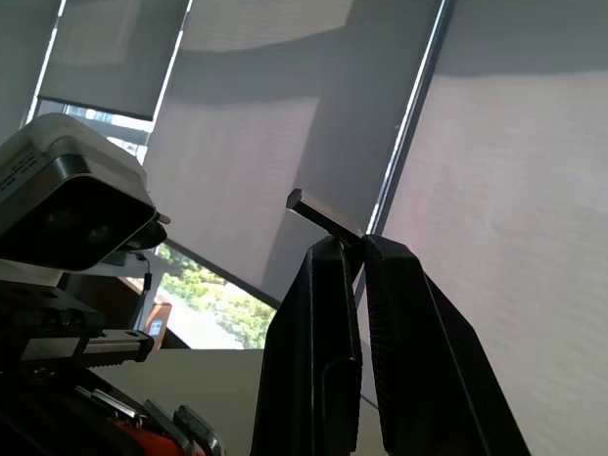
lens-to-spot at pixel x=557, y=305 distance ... 65.7 cm
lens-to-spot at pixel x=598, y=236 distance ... 63.2 cm
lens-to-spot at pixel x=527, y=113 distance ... 72.0 cm
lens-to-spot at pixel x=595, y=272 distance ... 62.8 cm
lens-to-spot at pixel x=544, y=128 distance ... 70.0 cm
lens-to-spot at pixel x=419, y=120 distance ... 83.9 cm
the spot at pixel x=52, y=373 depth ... 13.6 cm
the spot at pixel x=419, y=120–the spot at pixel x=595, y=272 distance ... 43.1 cm
